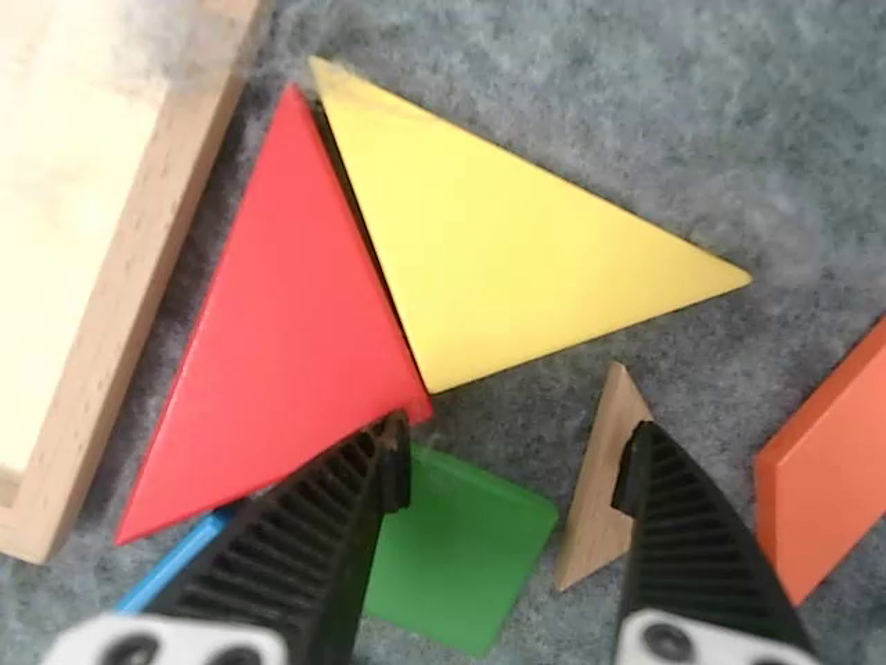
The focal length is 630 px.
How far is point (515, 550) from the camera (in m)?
0.127
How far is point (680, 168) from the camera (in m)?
0.131
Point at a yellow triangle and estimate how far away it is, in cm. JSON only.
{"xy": [499, 248], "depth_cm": 12.3}
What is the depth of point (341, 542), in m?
0.088
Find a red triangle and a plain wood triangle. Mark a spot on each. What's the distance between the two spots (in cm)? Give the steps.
Red triangle: at (278, 345), depth ≈ 12.2 cm
Plain wood triangle: at (601, 486), depth ≈ 12.9 cm
Gap across the image ≈ 7.0 cm
Depth gap = 12.9 - 12.2 = 0.7 cm
Straight-line distance = √(gap across the image² + depth gap²) = √(7.0² + 0.7²) = 7.0 cm
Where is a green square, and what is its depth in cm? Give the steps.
Pixel: (457, 549)
Edge pixels: (424, 636), (489, 473)
Size in the image = √((489 - 424)² + (636 - 473)²) = 175 px
Actual size ≈ 3.6 cm
Distance = focal length · actual size / size in the image = 630 · 3.6 / 175 = 13.0 cm
